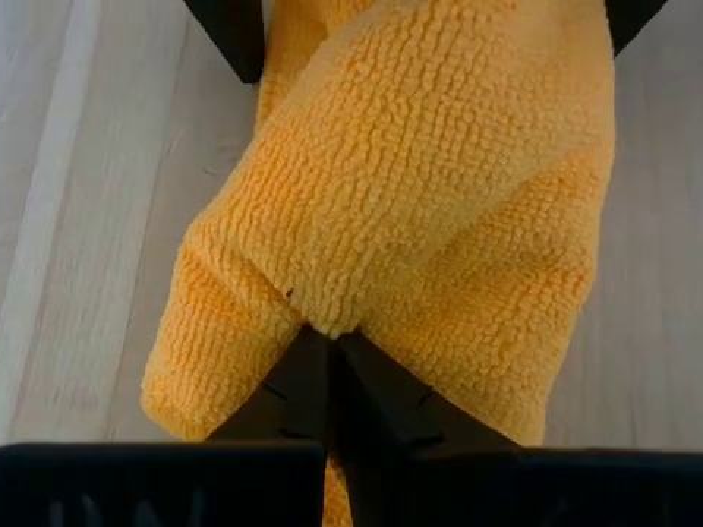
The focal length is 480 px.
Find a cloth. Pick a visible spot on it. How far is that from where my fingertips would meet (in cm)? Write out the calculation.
Where the fingertips would meet: pixel (335, 351), depth ~ 11.0 cm
Cloth: pixel (399, 221), depth ~ 8.5 cm
Forward = object depth - fingertip depth = 8.5 - 11.0 = -2.5 cm
Right of the fingertips ~ 0.9 cm
Down from the fingertips ~ -2.7 cm
Total distance = sqrt(forward**2 + right**2 + down**2) = sqrt((-2.5)**2 + 0.9**2 + (-2.7)**2) = 3.8 cm
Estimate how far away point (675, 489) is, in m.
0.036
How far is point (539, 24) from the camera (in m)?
0.083
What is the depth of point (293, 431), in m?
0.060
